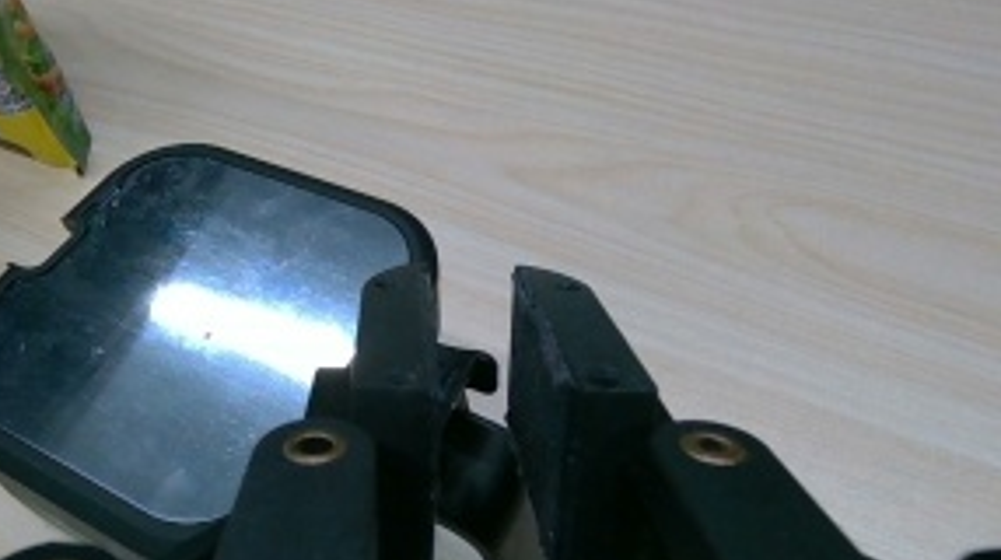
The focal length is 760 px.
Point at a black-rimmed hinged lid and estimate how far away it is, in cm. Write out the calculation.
Position in the image: (124, 362)
Endpoints: (28, 489), (299, 177)
Size in the image = √((299 − 28)² + (489 − 177)²) = 413 px
Physical size ≈ 6.9 cm
Distance = focal length × physical size ÷ size in the image = 760 × 6.9 ÷ 413 = 12.7 cm
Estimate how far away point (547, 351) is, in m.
0.083
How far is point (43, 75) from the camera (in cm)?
27.0
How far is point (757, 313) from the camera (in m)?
0.225
